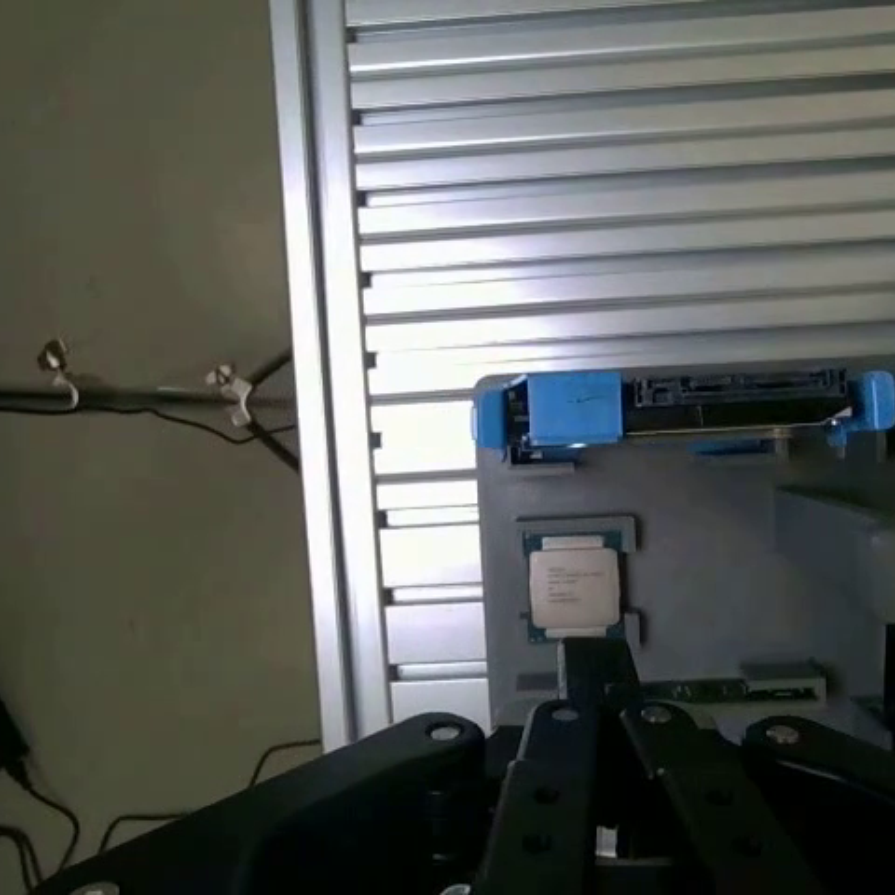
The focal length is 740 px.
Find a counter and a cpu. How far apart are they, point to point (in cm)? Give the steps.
Counter: at (687, 185), depth ~ 35.7 cm
Cpu: at (573, 588), depth ~ 34.5 cm
Gap in the image plane ~ 20.2 cm
Depth gap = 35.7 - 34.5 = 1.2 cm
Straight-line distance = sqrt(gap in the image plane**2 + depth gap**2) = sqrt(20.2**2 + 1.2**2) = 20.2 cm
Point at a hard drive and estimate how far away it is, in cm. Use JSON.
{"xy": [687, 396], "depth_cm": 20.8}
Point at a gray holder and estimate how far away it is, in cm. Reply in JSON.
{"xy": [743, 595], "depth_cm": 35.8}
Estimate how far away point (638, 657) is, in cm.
36.0
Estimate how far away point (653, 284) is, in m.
0.361
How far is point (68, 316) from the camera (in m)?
1.209
